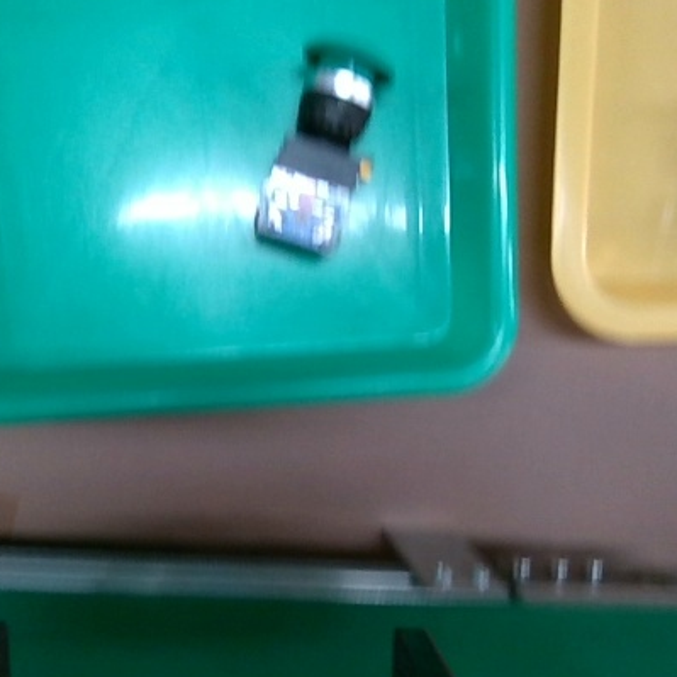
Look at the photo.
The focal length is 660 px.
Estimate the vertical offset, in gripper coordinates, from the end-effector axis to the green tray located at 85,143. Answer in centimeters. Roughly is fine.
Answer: 16cm up
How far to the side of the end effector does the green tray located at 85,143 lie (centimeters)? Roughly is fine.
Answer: 6cm left
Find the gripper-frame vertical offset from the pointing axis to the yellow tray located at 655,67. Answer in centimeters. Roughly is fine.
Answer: 19cm up
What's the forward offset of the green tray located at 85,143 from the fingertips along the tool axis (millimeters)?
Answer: 140mm
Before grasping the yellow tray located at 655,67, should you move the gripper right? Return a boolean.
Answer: True
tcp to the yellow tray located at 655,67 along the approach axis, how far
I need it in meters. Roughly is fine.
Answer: 0.14m
